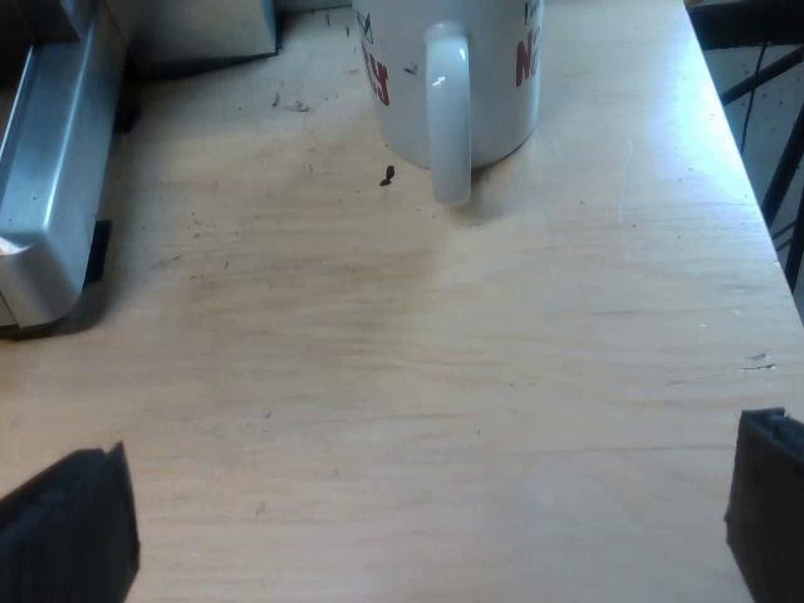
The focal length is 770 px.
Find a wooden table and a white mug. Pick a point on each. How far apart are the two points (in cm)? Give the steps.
Wooden table: pixel (377, 377), depth ≈ 31.7 cm
White mug: pixel (460, 76), depth ≈ 29.5 cm
Gap across the image ≈ 12.2 cm
Depth gap = 31.7 - 29.5 = 2.2 cm
Total distance = sqrt(gap across the image^2 + depth gap^2) = sqrt(12.2^2 + 2.2^2) = 12.4 cm
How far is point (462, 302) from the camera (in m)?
0.333
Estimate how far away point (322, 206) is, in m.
0.372
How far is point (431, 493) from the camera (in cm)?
28.8
